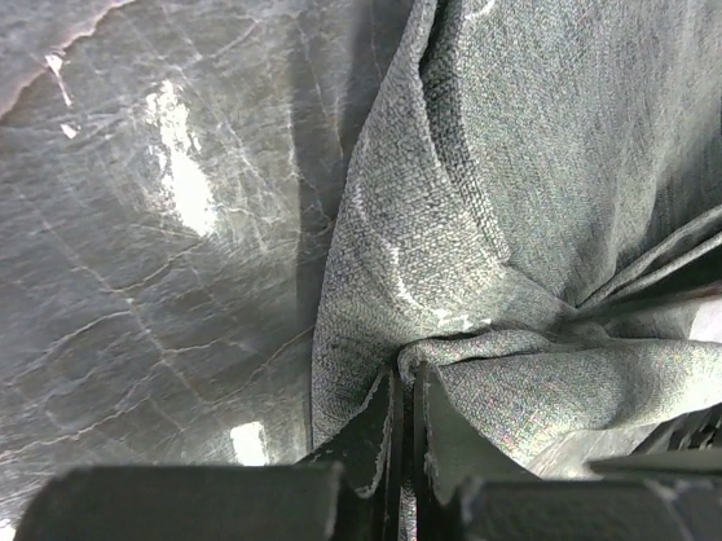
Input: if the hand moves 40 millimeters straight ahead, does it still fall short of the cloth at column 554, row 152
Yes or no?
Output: yes
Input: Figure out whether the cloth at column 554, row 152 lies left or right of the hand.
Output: right
